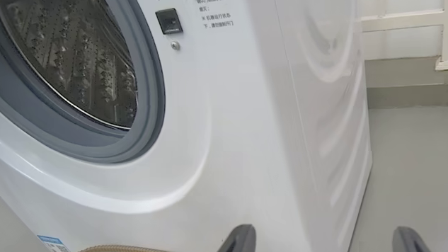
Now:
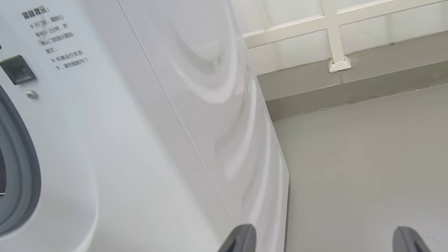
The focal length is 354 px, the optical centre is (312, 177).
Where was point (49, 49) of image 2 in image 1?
[202, 7]
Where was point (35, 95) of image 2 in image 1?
[177, 47]
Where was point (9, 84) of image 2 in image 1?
[159, 33]
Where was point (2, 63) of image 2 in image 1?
[157, 13]
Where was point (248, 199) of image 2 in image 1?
[333, 181]
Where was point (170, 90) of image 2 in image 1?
[292, 64]
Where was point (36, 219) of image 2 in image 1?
[149, 157]
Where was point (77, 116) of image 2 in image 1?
[210, 72]
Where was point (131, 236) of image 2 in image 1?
[226, 191]
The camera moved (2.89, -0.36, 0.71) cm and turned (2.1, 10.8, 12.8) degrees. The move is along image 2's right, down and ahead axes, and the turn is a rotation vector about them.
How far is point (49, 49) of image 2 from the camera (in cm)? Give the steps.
Same point in image 1: (202, 7)
Lens distortion: too large to triangulate
Depth by eye ≈ 26.7 cm
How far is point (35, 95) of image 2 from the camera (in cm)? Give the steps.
Same point in image 1: (177, 47)
Lens distortion: too large to triangulate
Depth by eye ≈ 30.8 cm
